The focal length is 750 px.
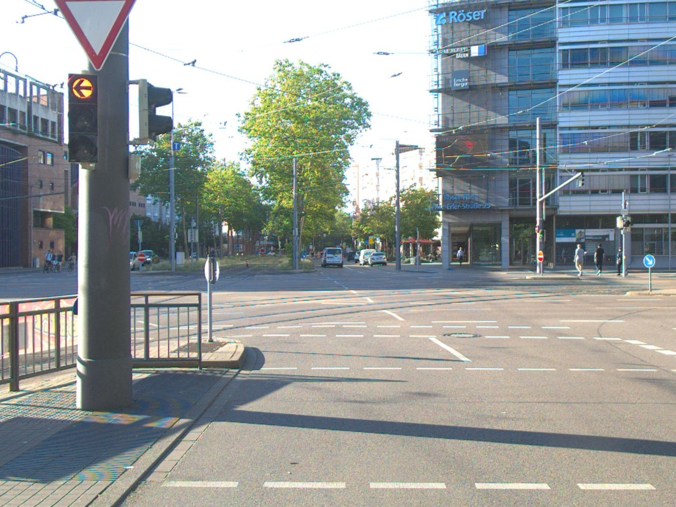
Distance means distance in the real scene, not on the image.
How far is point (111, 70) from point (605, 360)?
7.82m

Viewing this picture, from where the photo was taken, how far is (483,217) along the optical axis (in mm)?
63150

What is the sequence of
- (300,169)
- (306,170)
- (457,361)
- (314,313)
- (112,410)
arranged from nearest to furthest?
(112,410), (457,361), (314,313), (306,170), (300,169)

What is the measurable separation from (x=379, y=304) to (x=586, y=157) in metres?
42.3

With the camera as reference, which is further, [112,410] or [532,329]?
[532,329]

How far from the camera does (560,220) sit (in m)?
62.0

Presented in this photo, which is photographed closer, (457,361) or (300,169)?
(457,361)

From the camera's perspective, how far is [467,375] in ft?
30.9

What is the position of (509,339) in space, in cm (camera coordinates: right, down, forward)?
(313, 149, 1352)

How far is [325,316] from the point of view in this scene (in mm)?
18720

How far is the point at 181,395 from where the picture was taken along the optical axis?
8104mm

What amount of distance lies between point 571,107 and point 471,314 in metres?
45.9

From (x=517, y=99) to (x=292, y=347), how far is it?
54.1 m

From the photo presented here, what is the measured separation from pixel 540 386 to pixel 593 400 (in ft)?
2.72

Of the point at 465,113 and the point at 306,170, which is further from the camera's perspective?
the point at 306,170

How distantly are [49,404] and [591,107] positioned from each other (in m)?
63.5

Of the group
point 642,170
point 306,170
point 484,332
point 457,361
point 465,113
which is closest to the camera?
point 457,361

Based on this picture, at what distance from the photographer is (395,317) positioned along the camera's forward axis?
17.8 meters

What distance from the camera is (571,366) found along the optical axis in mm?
10237

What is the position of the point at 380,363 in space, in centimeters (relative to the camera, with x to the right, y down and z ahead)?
(61, 147, 1050)

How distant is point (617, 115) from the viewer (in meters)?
58.8

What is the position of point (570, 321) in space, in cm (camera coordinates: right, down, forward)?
(529, 147, 1678)

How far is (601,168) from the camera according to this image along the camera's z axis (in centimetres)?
5923
